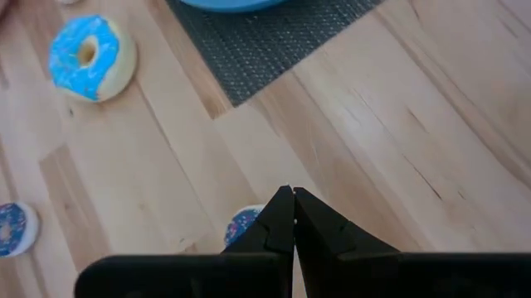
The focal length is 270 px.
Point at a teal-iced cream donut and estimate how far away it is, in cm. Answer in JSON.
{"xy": [93, 49], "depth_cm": 24.3}
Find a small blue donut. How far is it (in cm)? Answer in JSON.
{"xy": [78, 78], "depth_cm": 23.5}
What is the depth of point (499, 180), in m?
0.18
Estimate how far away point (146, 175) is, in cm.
23.7
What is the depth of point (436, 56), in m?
0.20
